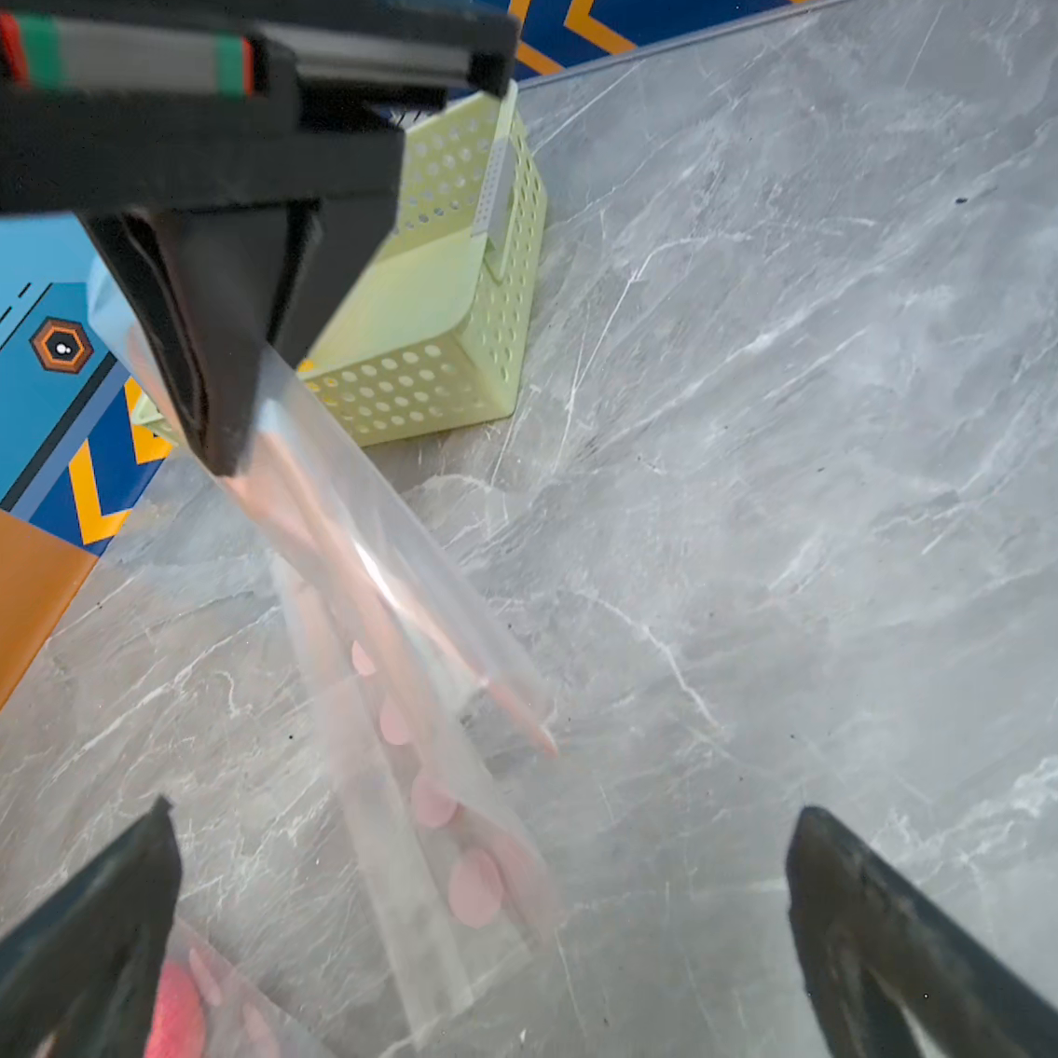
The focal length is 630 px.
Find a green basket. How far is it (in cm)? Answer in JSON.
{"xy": [410, 368], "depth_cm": 34.8}
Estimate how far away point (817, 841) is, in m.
0.089
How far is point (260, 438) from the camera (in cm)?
14.3
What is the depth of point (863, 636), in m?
0.236
